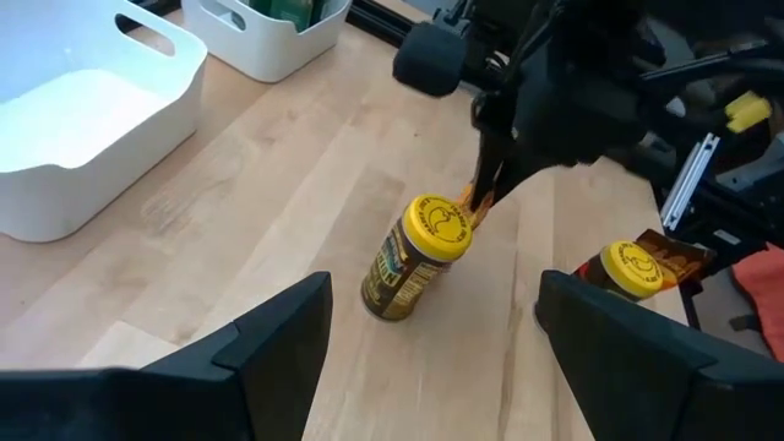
Operator: Figure out the three-component gripper-frame offset to the white tray at (99, 96).
[1] 28.3 centimeters right, 4.3 centimeters up, 28.2 centimeters forward
[2] 28.3 centimeters left, 4.3 centimeters up, 28.2 centimeters forward
[3] 28.3 centimeters right, 4.3 centimeters down, 28.2 centimeters forward
[4] 28.3 centimeters left, 4.3 centimeters down, 28.2 centimeters forward
Robot: 2
